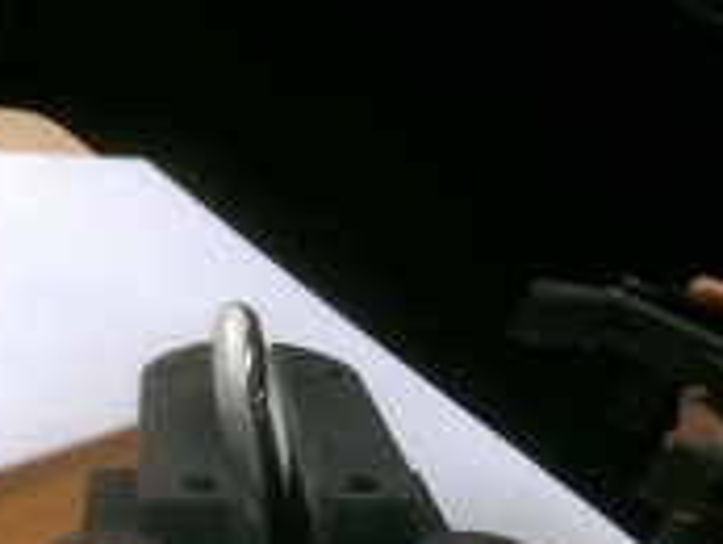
Input: depth from camera for the surface at (x=415, y=257)
Round it.
Output: about 1.31 m
Input: depth from camera for the surface at (x=114, y=60)
Round it.
Output: about 1.43 m
Input: depth from camera for the surface at (x=704, y=449)
Round it.
Output: about 0.31 m
Input: depth from camera for the surface at (x=2, y=541)
Round it.
Output: about 0.26 m
